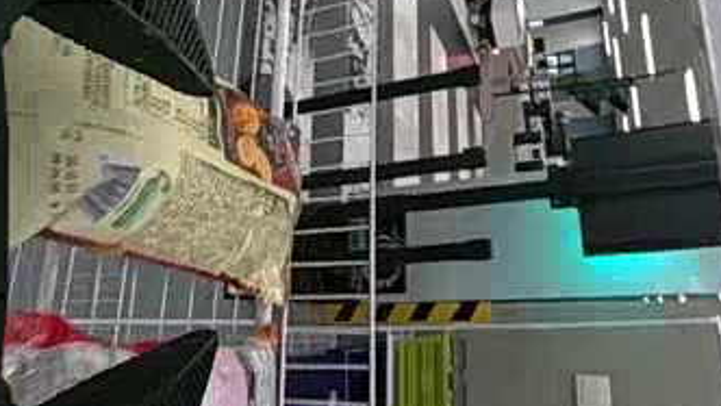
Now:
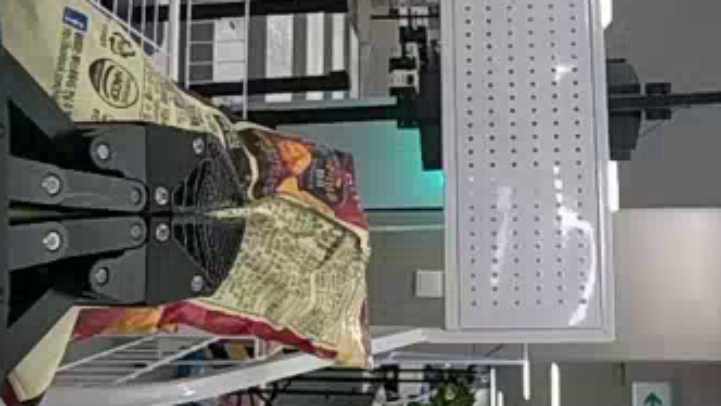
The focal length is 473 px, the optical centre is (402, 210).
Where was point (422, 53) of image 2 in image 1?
[547, 126]
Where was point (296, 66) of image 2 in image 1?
[423, 147]
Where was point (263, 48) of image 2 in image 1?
[391, 134]
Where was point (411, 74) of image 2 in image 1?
[537, 148]
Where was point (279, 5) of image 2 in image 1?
[405, 87]
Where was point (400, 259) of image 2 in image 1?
[553, 363]
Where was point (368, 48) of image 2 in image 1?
[491, 127]
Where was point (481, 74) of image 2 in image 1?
out of view
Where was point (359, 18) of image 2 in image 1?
[481, 98]
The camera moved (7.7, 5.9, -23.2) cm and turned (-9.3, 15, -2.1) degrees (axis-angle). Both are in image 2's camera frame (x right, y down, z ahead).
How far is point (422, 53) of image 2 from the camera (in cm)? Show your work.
In image 1: (547, 126)
Lens distortion: small
With the camera's turn undone = (547, 126) rotated by (9.3, -15, 2.1) degrees = (426, 52)
Disparity in x = 426 - 422 = 4 px, too small to triangulate
Depth: about 1014.3 cm
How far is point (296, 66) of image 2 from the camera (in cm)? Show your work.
In image 1: (423, 147)
Lens distortion: small
With the camera's turn undone = (423, 147) rotated by (9.3, -15, 2.1) degrees = (300, 62)
Disparity in x = 300 - 296 = 4 px, too small to triangulate
Depth: about 403.0 cm
